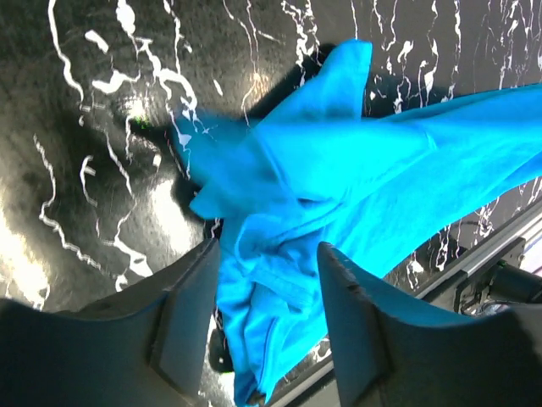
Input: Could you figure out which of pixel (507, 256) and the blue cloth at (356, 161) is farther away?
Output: I'd go with pixel (507, 256).
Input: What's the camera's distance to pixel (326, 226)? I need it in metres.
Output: Around 0.262 metres.
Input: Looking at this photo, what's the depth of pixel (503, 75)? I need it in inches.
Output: Depth: 15.4 inches.
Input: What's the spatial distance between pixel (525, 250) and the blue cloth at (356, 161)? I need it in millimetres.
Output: Around 574 millimetres, point to point.
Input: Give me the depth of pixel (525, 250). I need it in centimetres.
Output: About 60.3 centimetres.
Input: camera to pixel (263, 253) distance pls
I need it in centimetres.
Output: It's roughly 22.2 centimetres from the lens.
